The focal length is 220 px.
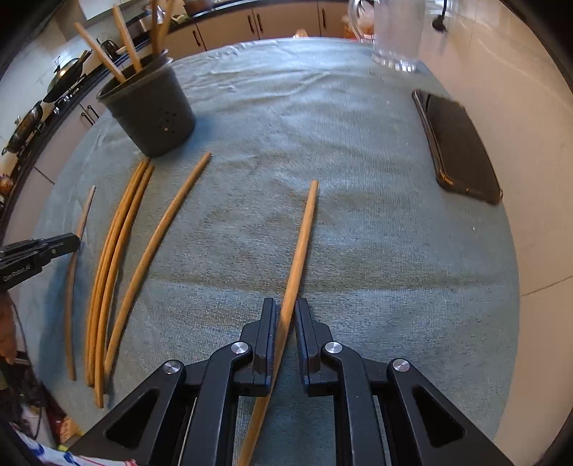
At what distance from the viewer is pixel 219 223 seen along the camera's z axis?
0.156 m

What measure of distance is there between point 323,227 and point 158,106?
18.6 cm

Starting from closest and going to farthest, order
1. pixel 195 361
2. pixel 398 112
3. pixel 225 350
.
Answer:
pixel 225 350, pixel 195 361, pixel 398 112

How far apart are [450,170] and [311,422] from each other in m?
0.217

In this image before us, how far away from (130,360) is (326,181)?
0.680ft

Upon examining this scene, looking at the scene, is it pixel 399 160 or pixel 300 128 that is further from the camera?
pixel 300 128

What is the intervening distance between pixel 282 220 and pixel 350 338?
89 mm

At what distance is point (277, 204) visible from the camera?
0.511 ft

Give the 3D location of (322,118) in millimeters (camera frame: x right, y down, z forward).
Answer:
(38, -126, 185)

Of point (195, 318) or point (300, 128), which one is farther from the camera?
point (300, 128)

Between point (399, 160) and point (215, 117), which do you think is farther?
point (215, 117)

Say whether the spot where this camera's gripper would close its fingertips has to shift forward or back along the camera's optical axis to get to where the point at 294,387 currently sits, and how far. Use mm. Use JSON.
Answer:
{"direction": "back", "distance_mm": 19}

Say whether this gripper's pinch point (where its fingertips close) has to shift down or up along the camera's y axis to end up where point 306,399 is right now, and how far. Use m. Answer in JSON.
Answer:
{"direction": "down", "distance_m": 0.052}

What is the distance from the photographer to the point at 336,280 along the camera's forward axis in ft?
0.430

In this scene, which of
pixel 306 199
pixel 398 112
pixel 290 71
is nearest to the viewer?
pixel 306 199

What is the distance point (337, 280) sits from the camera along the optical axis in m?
0.131

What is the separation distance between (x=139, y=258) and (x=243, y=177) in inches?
4.36

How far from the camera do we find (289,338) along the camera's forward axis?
122 millimetres

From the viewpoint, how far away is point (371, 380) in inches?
2.49

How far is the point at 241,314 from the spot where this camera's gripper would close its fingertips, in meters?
0.027

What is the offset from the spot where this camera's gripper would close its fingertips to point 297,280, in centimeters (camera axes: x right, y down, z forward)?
(0.8, -1.7, 0.1)

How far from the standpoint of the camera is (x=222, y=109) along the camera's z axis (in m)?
0.213

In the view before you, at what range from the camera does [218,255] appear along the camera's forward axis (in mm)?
147

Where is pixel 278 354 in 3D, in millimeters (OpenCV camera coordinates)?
(-2, 61, 115)

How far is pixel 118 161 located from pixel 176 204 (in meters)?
0.159

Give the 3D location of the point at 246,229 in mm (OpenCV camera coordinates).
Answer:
(-25, -13, 151)

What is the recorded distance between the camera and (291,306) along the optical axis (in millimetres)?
125
